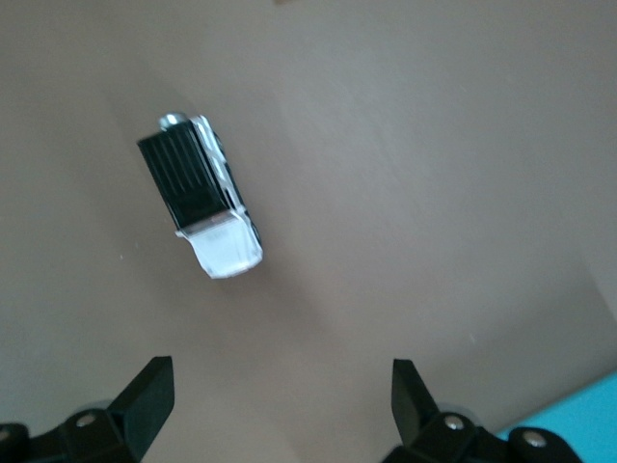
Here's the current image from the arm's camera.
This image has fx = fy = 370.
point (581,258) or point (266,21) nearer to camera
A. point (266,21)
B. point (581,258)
A
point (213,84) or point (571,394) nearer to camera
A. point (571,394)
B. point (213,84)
B
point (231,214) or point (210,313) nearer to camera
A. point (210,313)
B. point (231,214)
B
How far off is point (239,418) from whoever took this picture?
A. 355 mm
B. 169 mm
A
